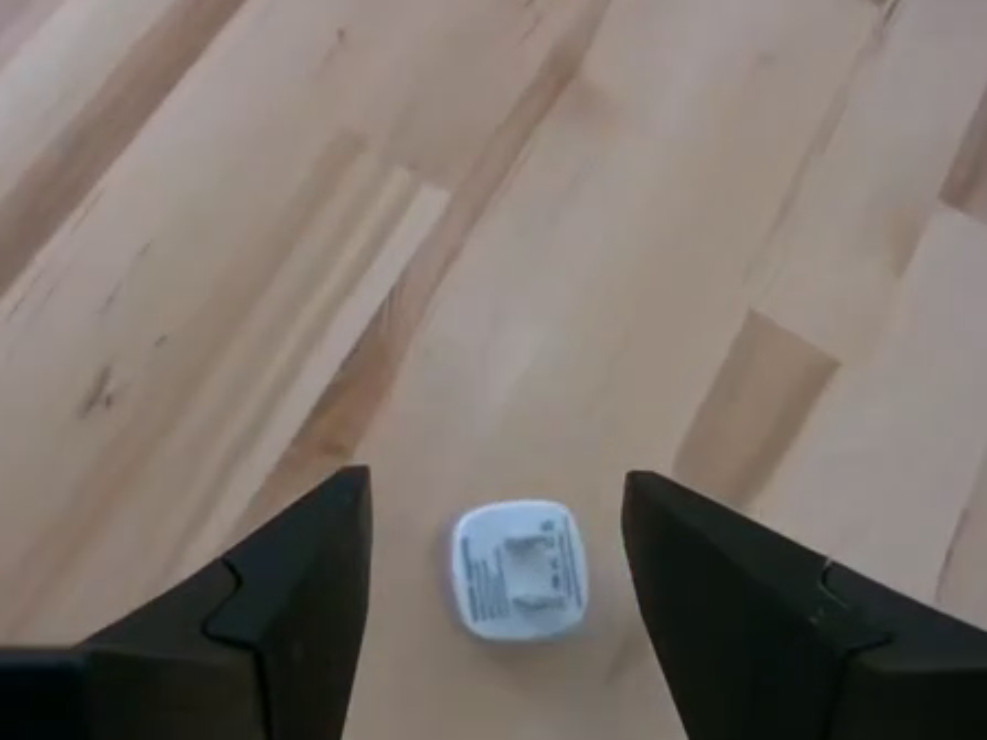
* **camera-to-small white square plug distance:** 15.5 cm.
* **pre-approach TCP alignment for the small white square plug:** 0.9 cm to the right and 3.6 cm down.
